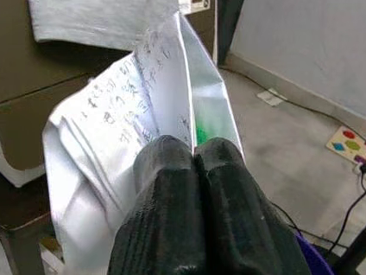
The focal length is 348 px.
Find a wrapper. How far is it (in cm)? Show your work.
Pixel: (133, 117)
Endpoints: (50, 207), (219, 74)
Apparent size = sqrt((219 - 50)**2 + (207 - 74)**2) = 215 px
Physical size ~ 7.8 cm
Depth = focal length * physical size / apparent size = 348 * 7.8 / 215 = 12.6 cm
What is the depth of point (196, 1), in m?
0.486
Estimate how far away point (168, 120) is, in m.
0.124
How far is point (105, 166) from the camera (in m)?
0.118
